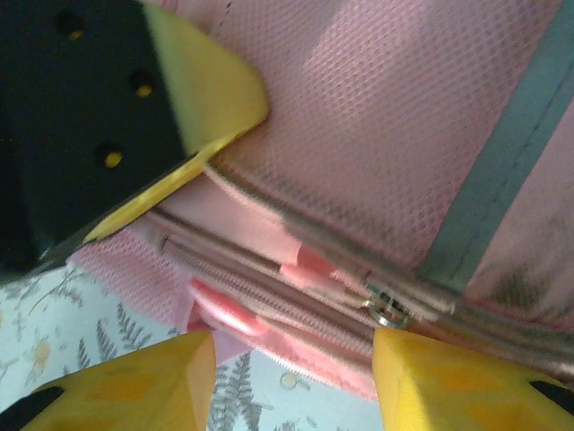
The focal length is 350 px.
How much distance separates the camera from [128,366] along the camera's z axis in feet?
0.237

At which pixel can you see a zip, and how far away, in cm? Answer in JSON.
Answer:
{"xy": [269, 283], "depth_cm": 11.4}

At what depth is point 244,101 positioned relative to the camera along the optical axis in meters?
0.092

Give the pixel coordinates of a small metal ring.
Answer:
(387, 310)

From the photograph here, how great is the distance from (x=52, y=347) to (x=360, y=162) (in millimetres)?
255

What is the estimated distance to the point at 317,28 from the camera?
0.319ft

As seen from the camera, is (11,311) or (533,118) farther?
(11,311)

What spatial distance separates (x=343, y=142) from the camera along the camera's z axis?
0.297 feet

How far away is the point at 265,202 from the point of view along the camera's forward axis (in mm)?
94

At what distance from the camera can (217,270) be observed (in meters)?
0.119

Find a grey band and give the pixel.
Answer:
[502, 171]

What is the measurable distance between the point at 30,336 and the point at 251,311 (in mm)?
216

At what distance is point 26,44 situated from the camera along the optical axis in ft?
0.218

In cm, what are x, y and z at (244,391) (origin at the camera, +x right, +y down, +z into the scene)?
(-2.4, 9.3, 18.4)

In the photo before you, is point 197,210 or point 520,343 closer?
point 520,343

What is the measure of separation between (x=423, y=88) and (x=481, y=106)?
0.013 metres

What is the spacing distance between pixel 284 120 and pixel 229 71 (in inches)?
0.77

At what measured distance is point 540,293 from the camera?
79mm

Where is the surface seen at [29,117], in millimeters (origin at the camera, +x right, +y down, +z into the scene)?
(-50, -19, 66)

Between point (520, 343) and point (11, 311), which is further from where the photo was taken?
point (11, 311)
